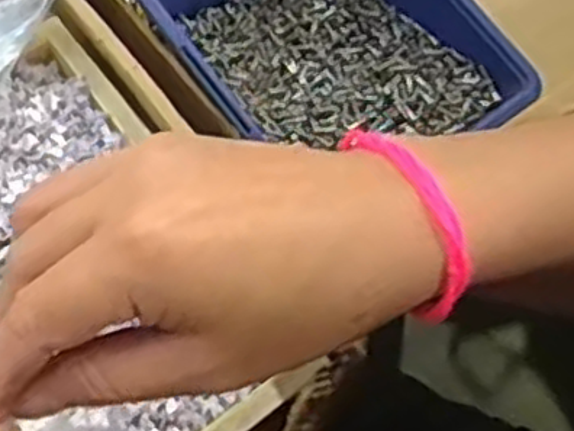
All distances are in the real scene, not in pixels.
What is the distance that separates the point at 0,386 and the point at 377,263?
0.107m

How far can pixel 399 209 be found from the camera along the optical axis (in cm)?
25.1

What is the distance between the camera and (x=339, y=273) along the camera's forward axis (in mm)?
240

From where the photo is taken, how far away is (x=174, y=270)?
225mm

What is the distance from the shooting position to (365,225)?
244 millimetres

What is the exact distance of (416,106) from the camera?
409mm

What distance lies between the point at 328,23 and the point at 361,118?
0.165 feet

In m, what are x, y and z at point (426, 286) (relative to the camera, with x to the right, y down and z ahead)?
(0.035, 0.017, 0.251)

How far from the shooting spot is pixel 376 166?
10.22 inches

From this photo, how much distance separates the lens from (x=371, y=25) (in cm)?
42.4

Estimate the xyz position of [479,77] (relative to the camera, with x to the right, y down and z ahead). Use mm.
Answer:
(81, -61, 407)

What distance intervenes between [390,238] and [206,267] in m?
0.050

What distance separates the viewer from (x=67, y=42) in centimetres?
39.6

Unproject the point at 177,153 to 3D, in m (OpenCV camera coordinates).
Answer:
(-0.030, -0.017, 0.246)

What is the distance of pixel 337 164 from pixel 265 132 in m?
0.145

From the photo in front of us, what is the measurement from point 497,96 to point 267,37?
0.103 meters

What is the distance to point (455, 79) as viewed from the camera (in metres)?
0.408
